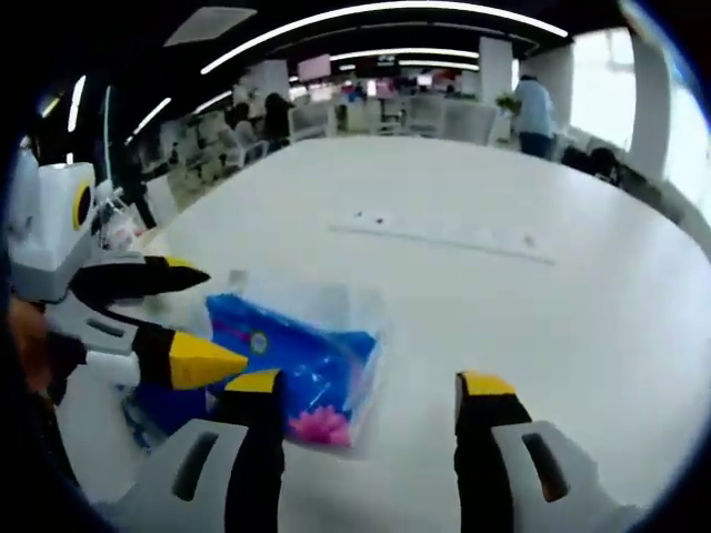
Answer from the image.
[INFO] farther one between point [198, 134] and point [362, 319]: Point [198, 134]
[INFO] front-most of point [453, 237], the tissue pack at [298, 364]: The tissue pack at [298, 364]
[INFO] point-to-point distance the tissue pack at [298, 364]–point [453, 237]: 220 mm
